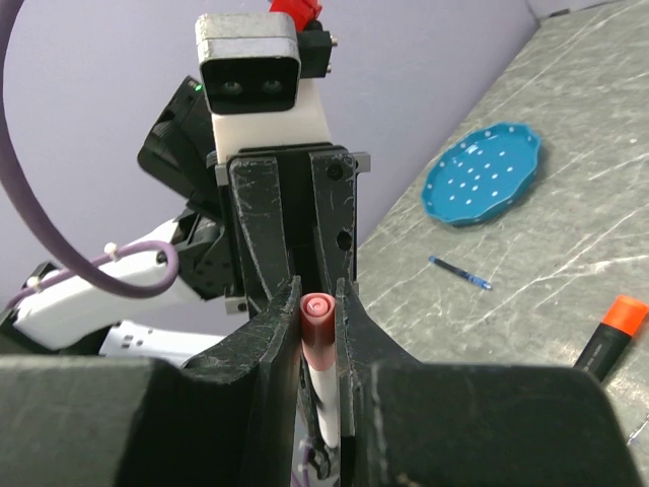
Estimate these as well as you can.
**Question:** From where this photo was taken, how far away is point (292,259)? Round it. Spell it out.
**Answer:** Nineteen centimetres

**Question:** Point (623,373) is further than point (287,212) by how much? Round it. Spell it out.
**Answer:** Sixteen centimetres

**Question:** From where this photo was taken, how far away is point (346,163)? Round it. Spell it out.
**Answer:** Nineteen centimetres

